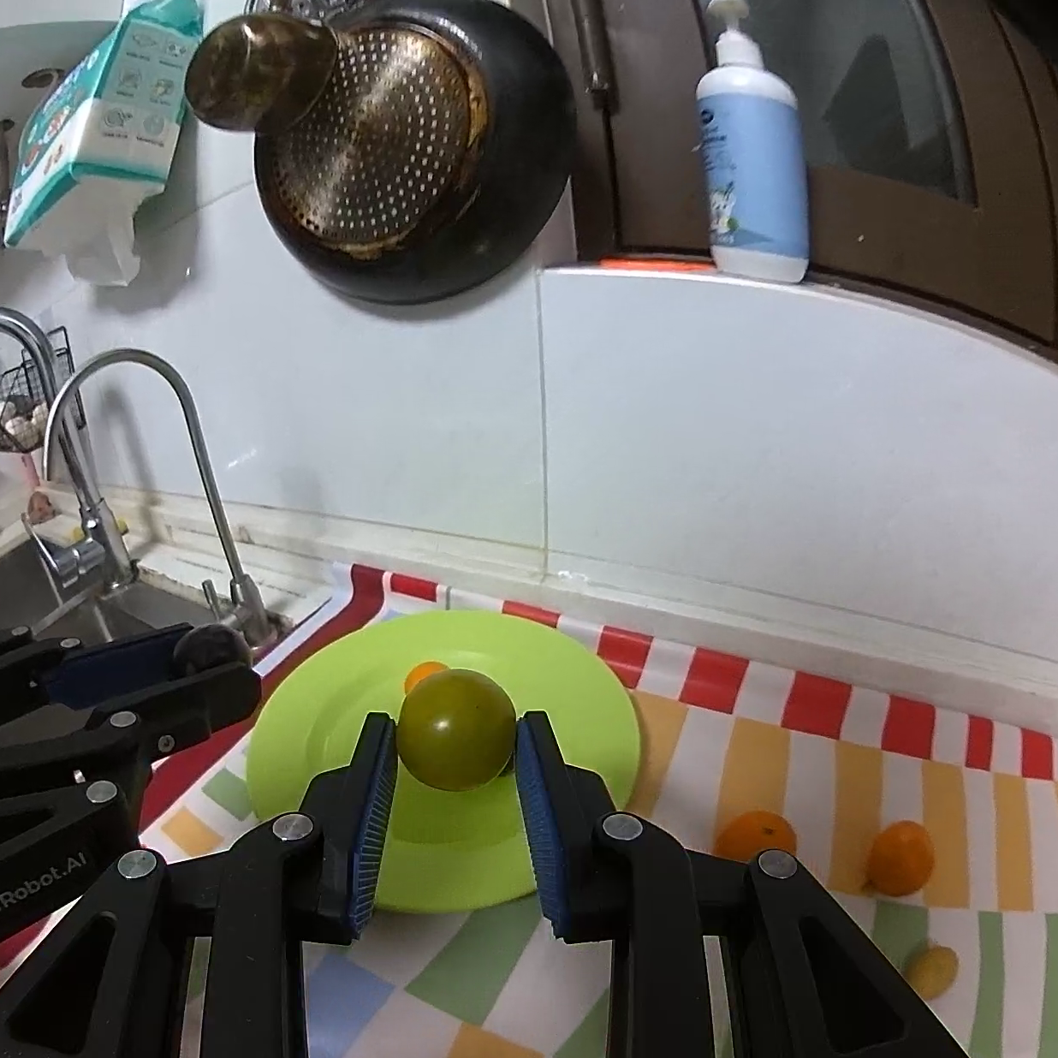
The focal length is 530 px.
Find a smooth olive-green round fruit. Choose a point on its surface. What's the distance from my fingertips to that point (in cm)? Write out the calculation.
Where the fingertips would meet: pixel (460, 730), depth: about 12.9 cm
Smooth olive-green round fruit: pixel (457, 740), depth: about 11.3 cm
Ahead = object depth - fingertip depth = 11.3 - 12.9 = -1.6 cm
Right of the fingertips: about -0.1 cm
Down from the fingertips: about -0.2 cm
Straight-line distance = sqrt(ahead^2 + right^2 + down^2) = sqrt((-1.6)^2 + (-0.1)^2 + (-0.2)^2) = 1.6 cm
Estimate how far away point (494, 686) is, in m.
0.123
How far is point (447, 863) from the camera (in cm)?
22.1
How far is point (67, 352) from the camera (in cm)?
53.6
